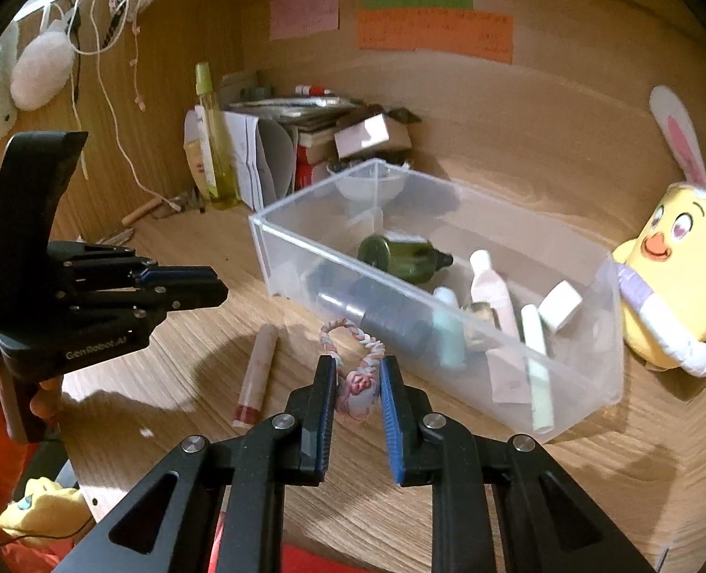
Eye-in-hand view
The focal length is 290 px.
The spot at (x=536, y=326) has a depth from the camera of 20 centimetres.
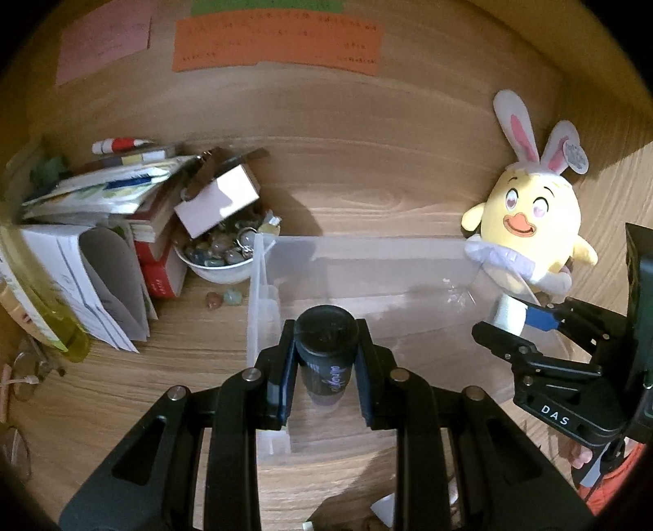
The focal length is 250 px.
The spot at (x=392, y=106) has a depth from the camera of 23 centimetres.
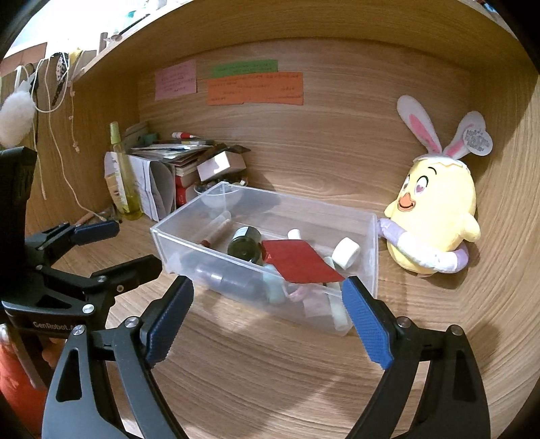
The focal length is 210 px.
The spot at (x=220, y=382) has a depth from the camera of 15 centimetres.
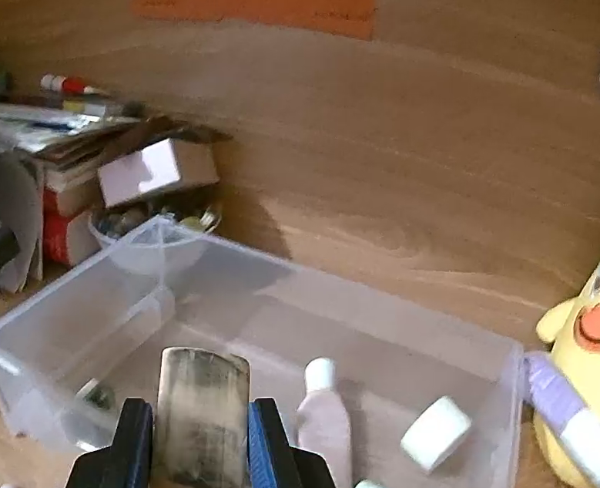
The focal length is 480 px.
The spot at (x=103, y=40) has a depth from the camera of 39 centimetres.
